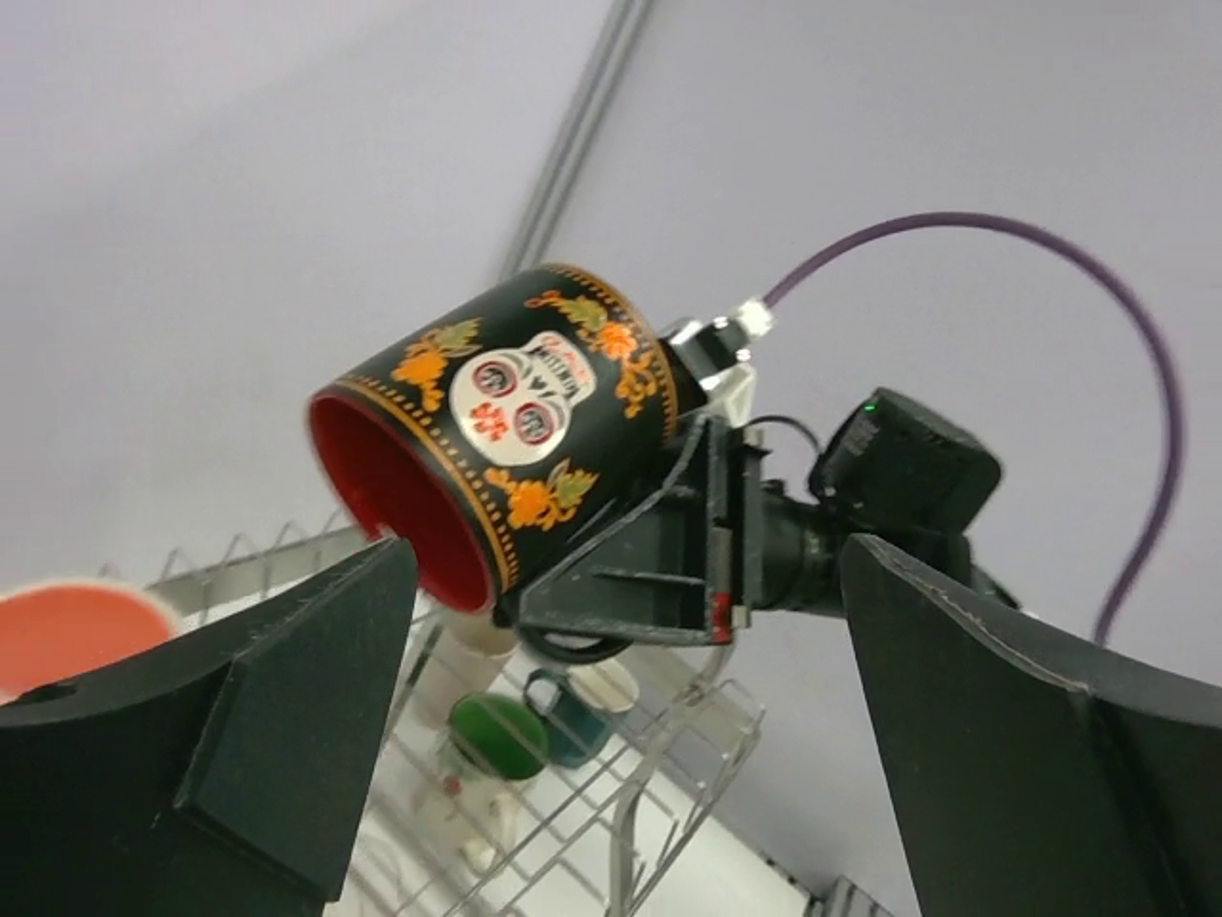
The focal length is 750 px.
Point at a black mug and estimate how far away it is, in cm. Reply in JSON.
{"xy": [493, 428], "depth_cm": 25.8}
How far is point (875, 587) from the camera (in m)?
0.13
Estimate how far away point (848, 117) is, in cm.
73.6
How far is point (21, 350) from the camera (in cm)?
52.2
